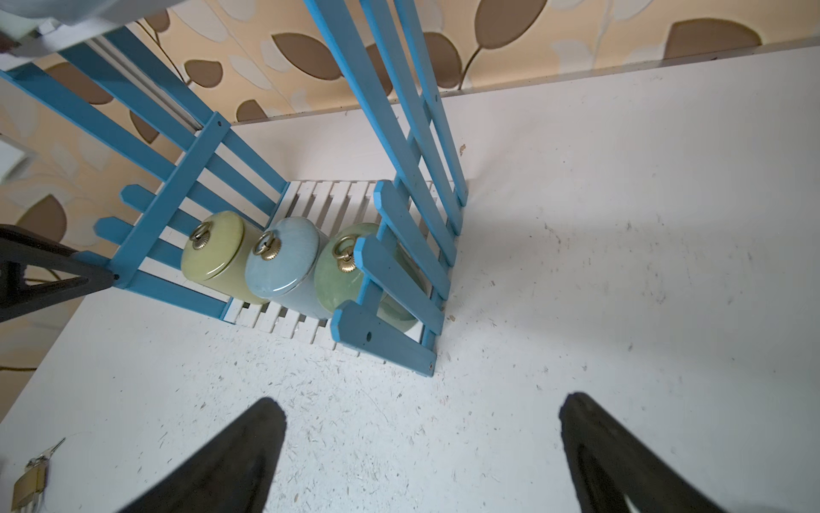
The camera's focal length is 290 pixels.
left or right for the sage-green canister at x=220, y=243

left

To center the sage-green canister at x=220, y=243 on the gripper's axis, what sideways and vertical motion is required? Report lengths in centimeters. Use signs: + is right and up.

-20.6, -3.8

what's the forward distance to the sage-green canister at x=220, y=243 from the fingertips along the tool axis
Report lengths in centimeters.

20.5

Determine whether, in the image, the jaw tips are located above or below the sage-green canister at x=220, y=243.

below

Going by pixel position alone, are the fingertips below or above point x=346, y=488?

above

